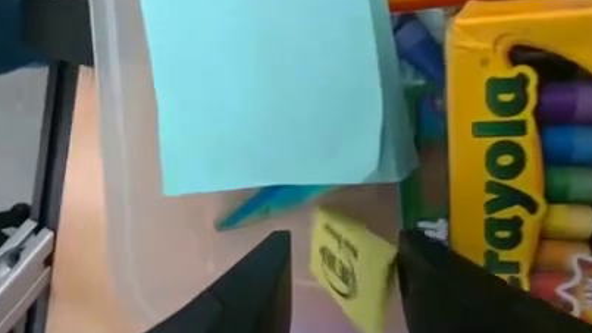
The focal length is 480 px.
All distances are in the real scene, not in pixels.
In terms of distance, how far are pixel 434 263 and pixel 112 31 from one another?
0.121 metres

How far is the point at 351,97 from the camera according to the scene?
0.120m

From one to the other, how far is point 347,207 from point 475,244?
50 millimetres

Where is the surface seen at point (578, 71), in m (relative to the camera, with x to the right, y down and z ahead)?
(0.049, -0.016, 0.081)

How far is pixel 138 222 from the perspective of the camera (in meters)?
0.156

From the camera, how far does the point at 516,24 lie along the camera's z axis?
0.265 ft

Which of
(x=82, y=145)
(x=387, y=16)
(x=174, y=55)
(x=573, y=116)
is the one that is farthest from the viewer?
(x=82, y=145)

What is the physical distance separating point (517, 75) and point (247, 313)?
0.061 metres

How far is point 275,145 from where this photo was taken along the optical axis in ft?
0.446

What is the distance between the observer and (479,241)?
0.318 feet

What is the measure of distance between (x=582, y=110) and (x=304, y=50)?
0.068 m

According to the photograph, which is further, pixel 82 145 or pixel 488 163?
pixel 82 145

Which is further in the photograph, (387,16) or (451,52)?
(387,16)

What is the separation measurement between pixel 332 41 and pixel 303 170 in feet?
0.116

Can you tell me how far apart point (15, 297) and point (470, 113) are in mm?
213

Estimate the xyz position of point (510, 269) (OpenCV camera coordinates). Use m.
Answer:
(0.044, 0.021, 0.096)

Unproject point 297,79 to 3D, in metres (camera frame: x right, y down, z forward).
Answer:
(0.000, -0.023, 0.129)

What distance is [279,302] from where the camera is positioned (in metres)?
0.082

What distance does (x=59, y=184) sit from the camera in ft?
0.697

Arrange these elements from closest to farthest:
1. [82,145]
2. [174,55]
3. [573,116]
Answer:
[573,116] → [174,55] → [82,145]

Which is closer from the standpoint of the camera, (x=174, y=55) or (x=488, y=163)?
(x=488, y=163)

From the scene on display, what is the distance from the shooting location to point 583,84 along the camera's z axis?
3.18 inches

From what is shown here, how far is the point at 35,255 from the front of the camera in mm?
215
